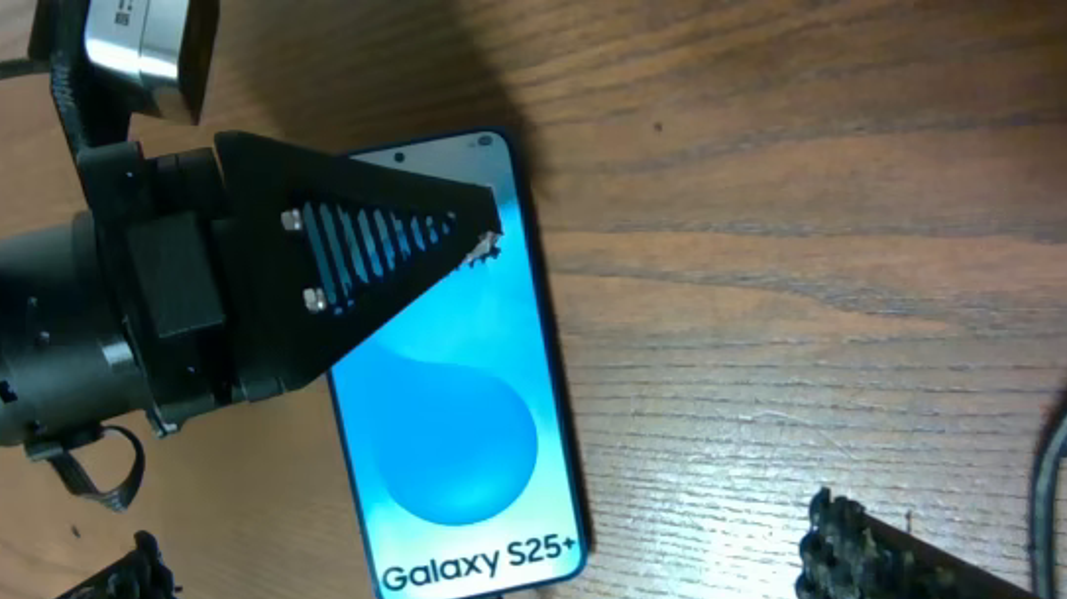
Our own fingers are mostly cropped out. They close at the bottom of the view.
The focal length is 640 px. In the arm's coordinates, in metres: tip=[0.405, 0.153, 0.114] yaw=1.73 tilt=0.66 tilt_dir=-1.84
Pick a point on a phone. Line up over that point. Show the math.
Phone: pixel (449, 389)
Going straight down, the gripper lands at: (703, 410)
Offset right in the picture ≈ -0.081 m
Offset up in the picture ≈ 0.000 m
Picture right, in the arm's axes = (cos(yaw), sin(yaw)) = (cos(1.73), sin(1.73)) = (-0.159, 0.987)
Picture up, in the arm's axes = (-sin(yaw), cos(yaw)) = (-0.987, -0.159)
Move = offset right × picture right + offset up × picture up = -0.081 × (-0.159, 0.987) + 0.000 × (-0.987, -0.159) = (0.013, -0.080) m
Target = tip + move = (0.405, 0.153) + (0.013, -0.080) = (0.418, 0.073) m
Distance to move = √(0.013² + (-0.080)²) = 0.081 m
Lined up before moving (within 0.02 m)? 0.081 ≥ 0.02, so no
